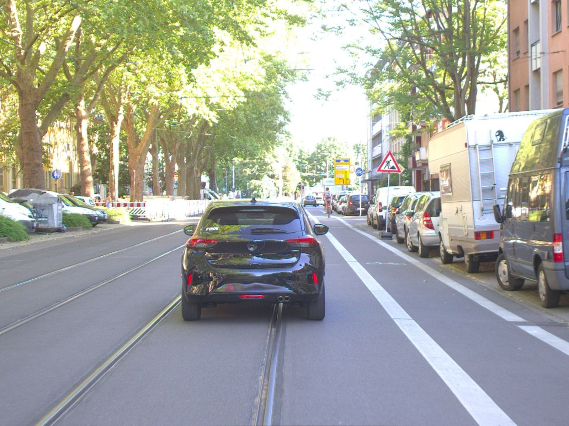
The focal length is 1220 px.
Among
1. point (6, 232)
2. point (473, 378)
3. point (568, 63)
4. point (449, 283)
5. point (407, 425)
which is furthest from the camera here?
point (568, 63)

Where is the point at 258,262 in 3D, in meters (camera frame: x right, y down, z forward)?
(-0.29, 0.55, 13.56)

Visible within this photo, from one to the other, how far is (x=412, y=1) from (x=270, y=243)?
143 feet

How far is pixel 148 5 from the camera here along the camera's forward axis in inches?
1877

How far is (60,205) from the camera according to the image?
48304mm

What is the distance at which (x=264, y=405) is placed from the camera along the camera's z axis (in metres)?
8.72

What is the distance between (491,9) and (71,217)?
25653 millimetres

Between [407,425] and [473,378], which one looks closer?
[407,425]

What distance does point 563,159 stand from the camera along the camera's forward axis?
52.3ft

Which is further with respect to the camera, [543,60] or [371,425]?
[543,60]

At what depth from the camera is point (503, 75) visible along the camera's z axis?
66.9m

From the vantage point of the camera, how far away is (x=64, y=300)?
17.6 metres

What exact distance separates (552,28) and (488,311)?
35.0 metres

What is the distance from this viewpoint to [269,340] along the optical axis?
1243 centimetres

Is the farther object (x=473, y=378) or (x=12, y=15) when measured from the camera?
(x=12, y=15)

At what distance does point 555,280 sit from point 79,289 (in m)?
7.59

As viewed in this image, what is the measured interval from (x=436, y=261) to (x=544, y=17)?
2681cm

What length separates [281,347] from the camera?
40.1 ft

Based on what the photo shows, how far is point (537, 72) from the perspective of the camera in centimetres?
5380

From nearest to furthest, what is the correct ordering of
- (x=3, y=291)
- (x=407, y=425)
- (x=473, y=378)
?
(x=407, y=425), (x=473, y=378), (x=3, y=291)

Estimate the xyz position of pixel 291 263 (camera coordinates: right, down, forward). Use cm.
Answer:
(7, 55, 1354)

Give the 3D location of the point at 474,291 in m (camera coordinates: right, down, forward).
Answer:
(3.03, 1.25, 19.42)

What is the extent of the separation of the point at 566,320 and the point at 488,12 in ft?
157
